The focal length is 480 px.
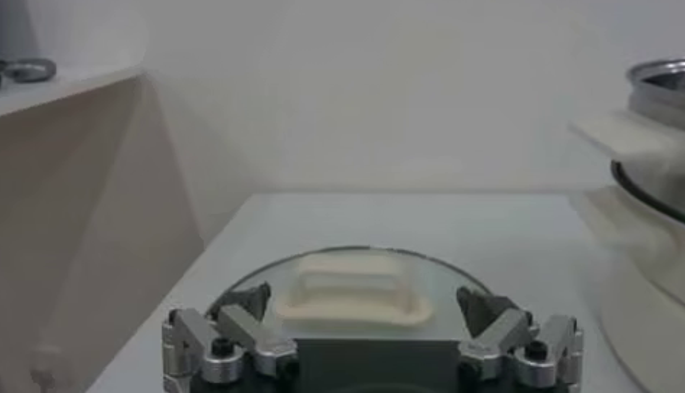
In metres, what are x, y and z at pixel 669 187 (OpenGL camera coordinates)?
(0.192, 0.006, -0.277)

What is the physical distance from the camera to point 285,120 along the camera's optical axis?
709 mm

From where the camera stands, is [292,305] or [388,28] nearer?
[292,305]

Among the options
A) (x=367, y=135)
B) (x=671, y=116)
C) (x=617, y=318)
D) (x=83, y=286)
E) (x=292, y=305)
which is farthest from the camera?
(x=83, y=286)

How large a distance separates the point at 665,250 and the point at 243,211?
1.708 ft

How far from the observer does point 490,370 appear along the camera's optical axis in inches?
5.80

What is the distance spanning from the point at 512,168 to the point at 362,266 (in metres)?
0.366

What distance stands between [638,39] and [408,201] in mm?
362

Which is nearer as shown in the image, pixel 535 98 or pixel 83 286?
pixel 535 98

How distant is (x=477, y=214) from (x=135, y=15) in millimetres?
567

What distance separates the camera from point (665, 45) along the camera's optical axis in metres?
0.595

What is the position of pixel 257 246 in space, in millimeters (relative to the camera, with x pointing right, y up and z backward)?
(-102, -60, -581)

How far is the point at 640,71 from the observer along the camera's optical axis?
0.357m

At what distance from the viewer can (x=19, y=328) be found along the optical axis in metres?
0.944

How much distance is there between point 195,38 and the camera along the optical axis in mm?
690

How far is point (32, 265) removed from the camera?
88.4 centimetres

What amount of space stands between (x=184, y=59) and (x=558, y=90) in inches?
21.04

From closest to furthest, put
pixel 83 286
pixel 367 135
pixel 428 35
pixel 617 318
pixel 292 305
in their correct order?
pixel 617 318 → pixel 292 305 → pixel 428 35 → pixel 367 135 → pixel 83 286

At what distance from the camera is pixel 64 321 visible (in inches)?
36.19

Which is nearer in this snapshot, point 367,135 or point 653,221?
point 653,221

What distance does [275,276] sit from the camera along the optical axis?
513 mm

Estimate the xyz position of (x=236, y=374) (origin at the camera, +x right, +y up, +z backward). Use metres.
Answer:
(-0.032, -0.054, -0.146)

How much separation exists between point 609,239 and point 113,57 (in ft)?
2.332
